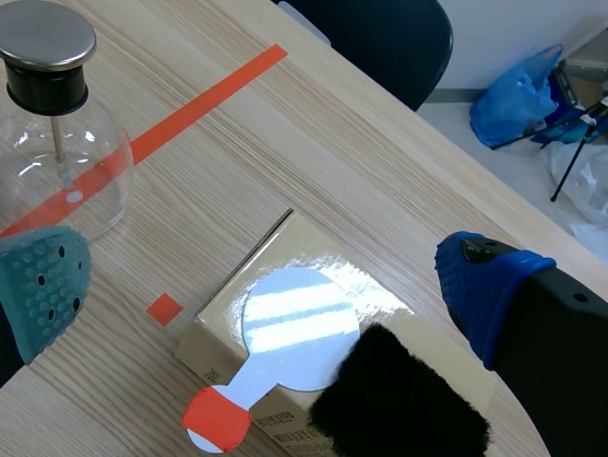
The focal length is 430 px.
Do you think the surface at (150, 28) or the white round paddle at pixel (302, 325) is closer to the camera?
white round paddle at pixel (302, 325)
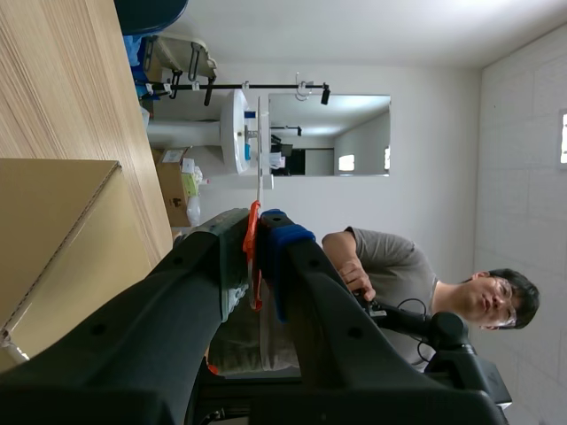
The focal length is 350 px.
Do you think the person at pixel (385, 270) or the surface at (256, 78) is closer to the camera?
person at pixel (385, 270)
